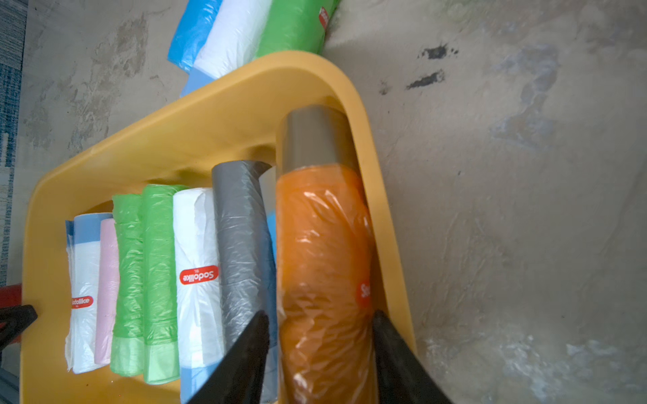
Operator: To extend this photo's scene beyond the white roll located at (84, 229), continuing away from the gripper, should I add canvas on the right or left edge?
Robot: left
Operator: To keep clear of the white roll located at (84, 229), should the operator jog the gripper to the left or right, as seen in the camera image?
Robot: right
